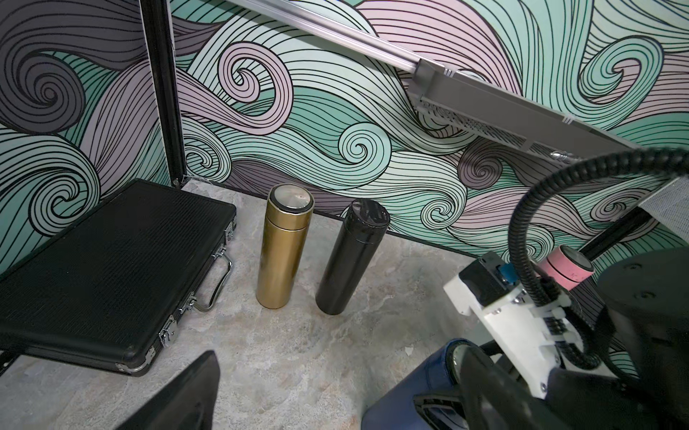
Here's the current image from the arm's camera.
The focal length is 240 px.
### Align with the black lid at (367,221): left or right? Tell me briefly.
For the black lid at (367,221), it's right.

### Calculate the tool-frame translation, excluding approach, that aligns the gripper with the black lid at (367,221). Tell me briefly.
It's 0.037 m to the right and 0.064 m down.

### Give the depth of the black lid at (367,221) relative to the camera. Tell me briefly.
I'd estimate 0.330 m.

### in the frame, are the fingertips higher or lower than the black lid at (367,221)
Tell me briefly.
The fingertips are lower in the frame.

